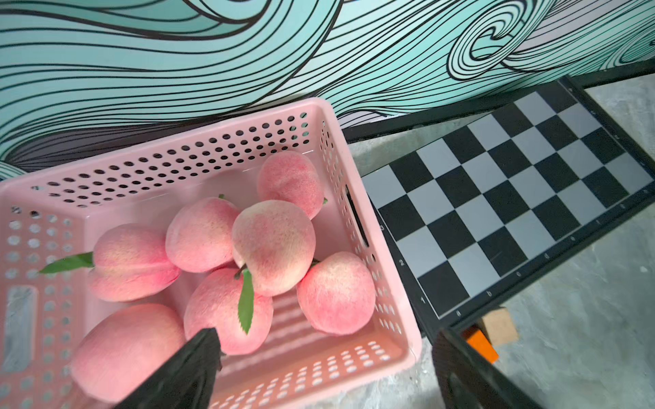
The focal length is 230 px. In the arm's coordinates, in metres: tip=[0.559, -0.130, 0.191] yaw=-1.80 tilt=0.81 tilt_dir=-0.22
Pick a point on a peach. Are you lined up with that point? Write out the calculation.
Peach: at (335, 290)
Spot straight below the gripper: (323, 316)
Gap right in the picture: about 0.011 m
Gap up in the picture: about 0.019 m
Picture right, in the arm's axes = (cos(yaw), sin(yaw)) = (cos(-1.80), sin(-1.80)) = (-0.227, -0.974)
Picture up, in the arm's axes = (-sin(yaw), cos(yaw)) = (0.974, -0.227)
Move = gap right * picture right + gap up * picture up = 0.011 * (-0.227, -0.974) + 0.019 * (0.974, -0.227) = (0.016, -0.015) m
Target = tip + move = (0.559, -0.130) + (0.016, -0.015) = (0.575, -0.145) m
Length of the move = sqrt(0.016^2 + (-0.015)^2) = 0.022 m
Lined up (within 0.02 m)? 0.022 >= 0.02, so no
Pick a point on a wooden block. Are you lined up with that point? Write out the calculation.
Wooden block: at (496, 326)
Spot straight below the gripper: (323, 316)
Gap right in the picture: about 0.181 m
Gap up in the picture: about -0.013 m
Picture right, in the arm's axes = (cos(yaw), sin(yaw)) = (cos(-1.80), sin(-1.80)) = (-0.227, -0.974)
Picture up, in the arm's axes = (-sin(yaw), cos(yaw)) = (0.974, -0.227)
Move = gap right * picture right + gap up * picture up = 0.181 * (-0.227, -0.974) + (-0.013) * (0.974, -0.227) = (-0.054, -0.173) m
Target = tip + move = (0.559, -0.130) + (-0.054, -0.173) = (0.505, -0.303) m
Length of the move = sqrt((-0.054)^2 + (-0.173)^2) = 0.181 m
Lined up (within 0.02 m)? 0.181 >= 0.02, so no
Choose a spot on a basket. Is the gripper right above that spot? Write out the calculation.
Basket: at (62, 203)
Spot straight below the gripper: (323, 316)
Gap right in the picture: about -0.295 m
Gap up in the picture: about 0.108 m
Picture right, in the arm's axes = (cos(yaw), sin(yaw)) = (cos(-1.80), sin(-1.80)) = (-0.227, -0.974)
Picture up, in the arm's axes = (-sin(yaw), cos(yaw)) = (0.974, -0.227)
Move = gap right * picture right + gap up * picture up = -0.295 * (-0.227, -0.974) + 0.108 * (0.974, -0.227) = (0.172, 0.263) m
Target = tip + move = (0.559, -0.130) + (0.172, 0.263) = (0.731, 0.133) m
Length of the move = sqrt(0.172^2 + 0.263^2) = 0.314 m
Lined up (within 0.02 m)? 0.314 >= 0.02, so no
